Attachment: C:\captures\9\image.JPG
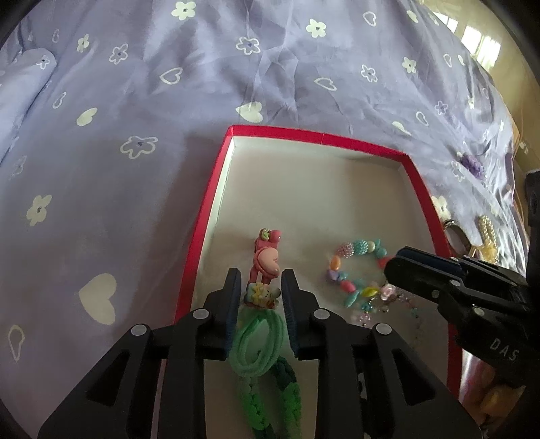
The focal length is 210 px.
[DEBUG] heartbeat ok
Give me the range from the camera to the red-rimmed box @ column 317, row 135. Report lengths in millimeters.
200

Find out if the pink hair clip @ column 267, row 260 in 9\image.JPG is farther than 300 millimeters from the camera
No.

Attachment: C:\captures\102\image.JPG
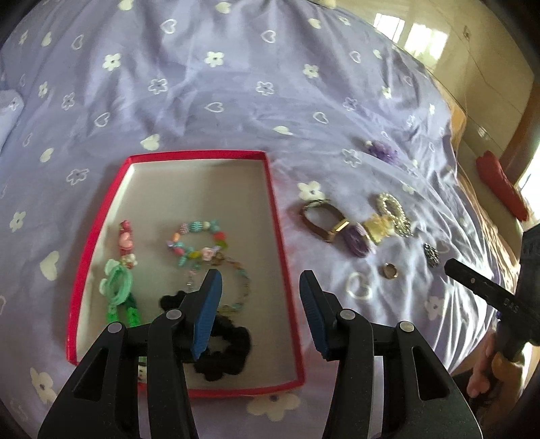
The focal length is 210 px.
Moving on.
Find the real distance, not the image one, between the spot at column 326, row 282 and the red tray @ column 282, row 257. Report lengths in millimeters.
62

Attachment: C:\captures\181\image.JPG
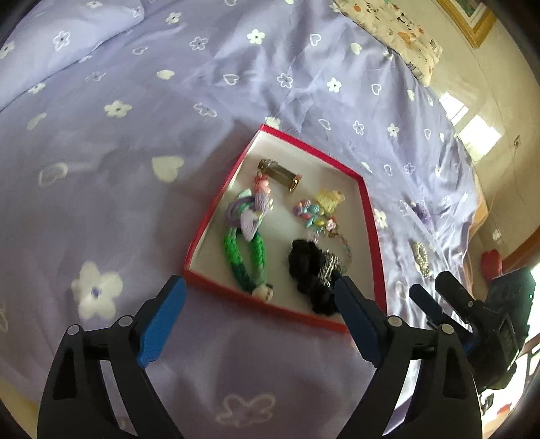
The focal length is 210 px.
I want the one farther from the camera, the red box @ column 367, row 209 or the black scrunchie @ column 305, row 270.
red box

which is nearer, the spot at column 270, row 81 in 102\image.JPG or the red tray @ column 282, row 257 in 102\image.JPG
red tray @ column 282, row 257 in 102\image.JPG

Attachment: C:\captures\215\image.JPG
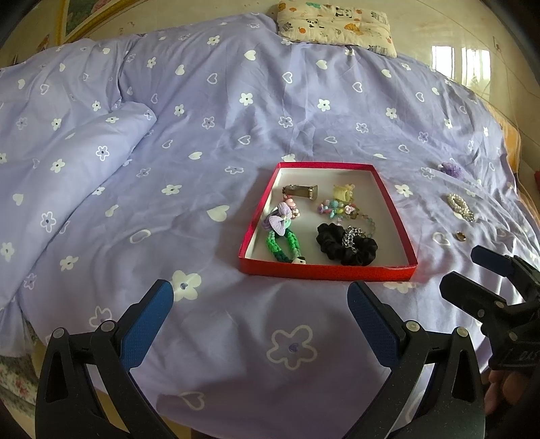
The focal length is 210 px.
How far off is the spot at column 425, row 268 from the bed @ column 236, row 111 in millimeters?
608

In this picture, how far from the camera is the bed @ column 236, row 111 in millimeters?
566

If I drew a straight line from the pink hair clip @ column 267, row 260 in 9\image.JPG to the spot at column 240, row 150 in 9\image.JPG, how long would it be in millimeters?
129

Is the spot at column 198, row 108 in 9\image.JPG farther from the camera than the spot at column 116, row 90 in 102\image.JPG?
No.

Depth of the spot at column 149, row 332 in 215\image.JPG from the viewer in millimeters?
74

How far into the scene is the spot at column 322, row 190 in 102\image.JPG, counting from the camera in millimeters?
300

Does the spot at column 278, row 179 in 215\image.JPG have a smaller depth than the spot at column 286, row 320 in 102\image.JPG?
No.

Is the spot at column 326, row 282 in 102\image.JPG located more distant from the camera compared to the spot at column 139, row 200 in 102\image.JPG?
No.

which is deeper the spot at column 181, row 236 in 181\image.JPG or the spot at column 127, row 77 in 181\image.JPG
spot at column 127, row 77 in 181\image.JPG

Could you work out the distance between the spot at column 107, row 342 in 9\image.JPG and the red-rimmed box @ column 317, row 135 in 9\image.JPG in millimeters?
259

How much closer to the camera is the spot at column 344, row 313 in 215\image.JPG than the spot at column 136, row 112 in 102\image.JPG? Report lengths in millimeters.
159

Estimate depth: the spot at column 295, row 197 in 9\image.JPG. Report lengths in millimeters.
182

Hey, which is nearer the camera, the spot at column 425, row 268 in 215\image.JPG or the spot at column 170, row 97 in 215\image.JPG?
spot at column 425, row 268 in 215\image.JPG

